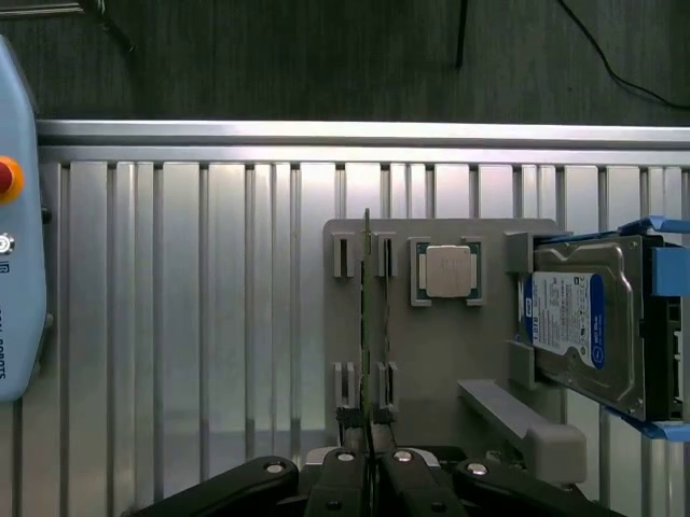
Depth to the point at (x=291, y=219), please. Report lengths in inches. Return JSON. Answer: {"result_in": 14.8}
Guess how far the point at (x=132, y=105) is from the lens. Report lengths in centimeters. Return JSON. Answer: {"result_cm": 119.8}
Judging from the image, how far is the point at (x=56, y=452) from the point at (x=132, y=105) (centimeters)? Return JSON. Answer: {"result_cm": 110.1}
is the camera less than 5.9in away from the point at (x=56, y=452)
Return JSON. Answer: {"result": false}
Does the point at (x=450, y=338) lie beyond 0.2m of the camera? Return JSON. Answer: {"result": true}
